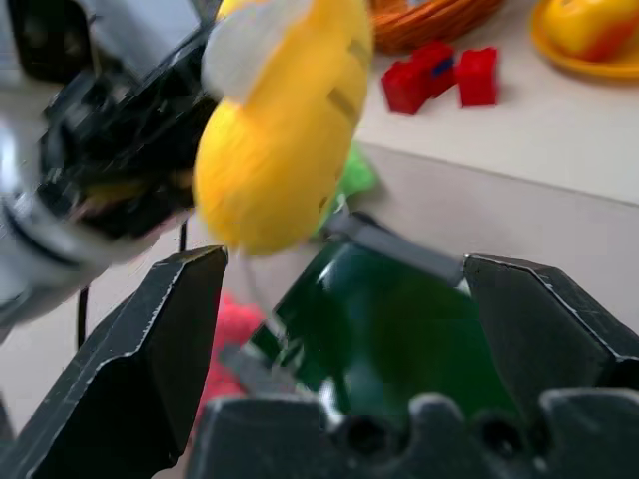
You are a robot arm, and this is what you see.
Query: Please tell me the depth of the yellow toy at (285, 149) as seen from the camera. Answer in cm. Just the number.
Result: 10.5
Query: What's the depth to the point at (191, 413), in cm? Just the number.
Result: 7.3
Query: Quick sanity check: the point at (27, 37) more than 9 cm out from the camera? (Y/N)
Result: Y
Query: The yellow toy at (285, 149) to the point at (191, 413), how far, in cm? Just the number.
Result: 6.7
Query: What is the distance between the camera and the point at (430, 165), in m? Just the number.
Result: 0.333
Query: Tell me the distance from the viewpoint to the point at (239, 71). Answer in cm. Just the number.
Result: 10.1
